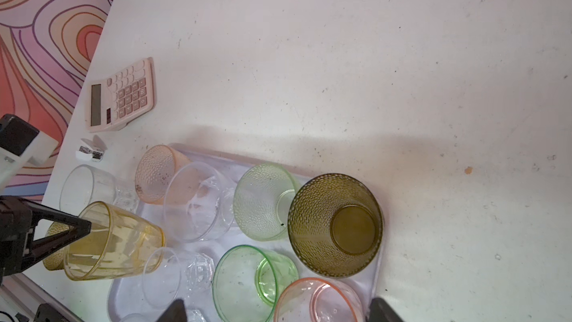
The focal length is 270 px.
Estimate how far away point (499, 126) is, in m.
0.265
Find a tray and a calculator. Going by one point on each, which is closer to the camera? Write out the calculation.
Tray: at (126, 302), depth ≈ 42.3 cm
Calculator: at (121, 97), depth ≈ 53.6 cm
Comparison: 42.3 < 53.6
Closer to the camera: tray
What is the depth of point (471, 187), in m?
0.263
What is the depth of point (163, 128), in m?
0.489
